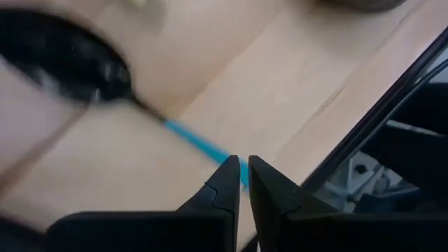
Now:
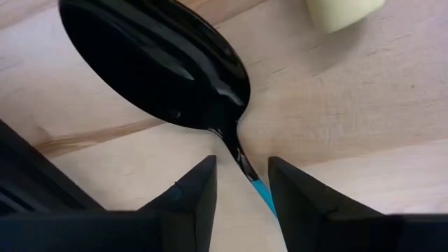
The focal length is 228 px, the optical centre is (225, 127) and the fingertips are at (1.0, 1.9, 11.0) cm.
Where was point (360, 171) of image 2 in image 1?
[223, 90]
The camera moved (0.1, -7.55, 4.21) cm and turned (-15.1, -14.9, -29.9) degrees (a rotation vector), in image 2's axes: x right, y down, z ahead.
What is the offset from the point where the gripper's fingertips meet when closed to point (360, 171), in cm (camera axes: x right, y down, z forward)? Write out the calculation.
Same point in image 1: (223, 90)
Lens distortion: small
Without the rotation = (223, 90) rotated by (15.1, 14.9, 29.9) degrees = (322, 44)
Shift in y = 44 - 171 = -127 px
Pixels from centre = 44 - 127 = -83 px
Depth = (focal length × move down - pixels from centre × move ahead) / shift = (228 × (-7.55) - (-83) × 4.21) / (-127) = (-1721.4 - (-349.43)) / (-127) = -1371.97 / (-127) = 10.8 cm
Right of the camera = (x - centre x) × depth / focal length = (360 - 225) × 10.8 / 228 = 6.4 cm
Down from the camera = (y - centre y) × depth / focal length = (171 - 127) × 10.8 / 228 = 2.1 cm
Offset = (right, down, depth) - fingertips = (6.4, 2.1, 10.8) - (1.0, 1.9, 11.0) = (5.4, 0.2, -0.2) cm
Between the fingers? no
